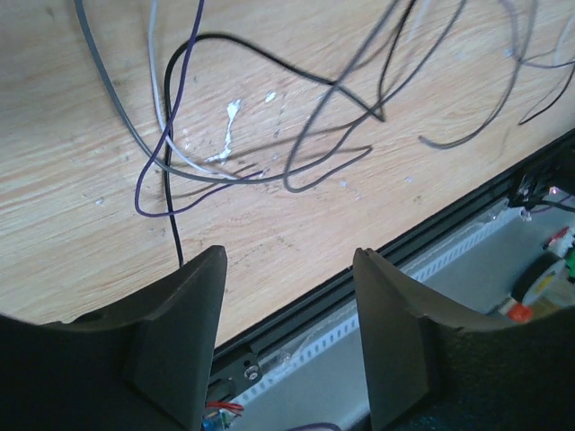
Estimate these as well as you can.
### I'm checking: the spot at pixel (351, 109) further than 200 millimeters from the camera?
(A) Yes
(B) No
(A) Yes

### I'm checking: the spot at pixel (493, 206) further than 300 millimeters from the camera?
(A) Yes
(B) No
(A) Yes

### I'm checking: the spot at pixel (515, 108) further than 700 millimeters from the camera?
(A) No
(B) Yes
(A) No

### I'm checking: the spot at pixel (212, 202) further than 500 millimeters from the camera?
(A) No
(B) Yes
(A) No

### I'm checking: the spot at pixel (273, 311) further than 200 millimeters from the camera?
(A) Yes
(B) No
(A) Yes

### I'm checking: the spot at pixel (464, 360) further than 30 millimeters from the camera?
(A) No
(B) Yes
(B) Yes

